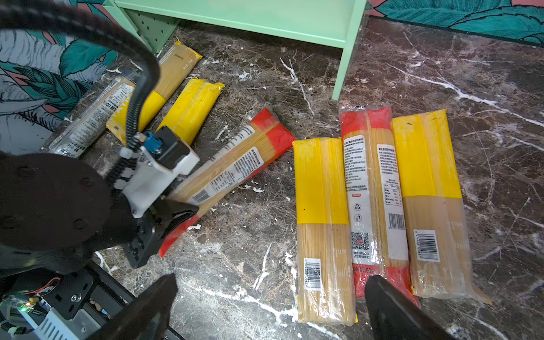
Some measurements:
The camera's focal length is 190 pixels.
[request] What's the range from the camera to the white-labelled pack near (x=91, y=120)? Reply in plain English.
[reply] Its depth is about 43.4 cm.
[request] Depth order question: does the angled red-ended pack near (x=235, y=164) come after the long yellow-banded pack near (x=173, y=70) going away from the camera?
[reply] No.
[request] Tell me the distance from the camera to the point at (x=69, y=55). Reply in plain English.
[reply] Roughly 50.3 cm.
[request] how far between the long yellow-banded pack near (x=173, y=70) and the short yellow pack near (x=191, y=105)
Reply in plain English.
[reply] 11.8 cm or so.
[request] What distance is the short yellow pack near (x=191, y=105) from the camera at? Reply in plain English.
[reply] 40.8 cm.
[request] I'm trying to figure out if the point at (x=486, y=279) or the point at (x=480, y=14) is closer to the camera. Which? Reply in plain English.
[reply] That's the point at (x=486, y=279).
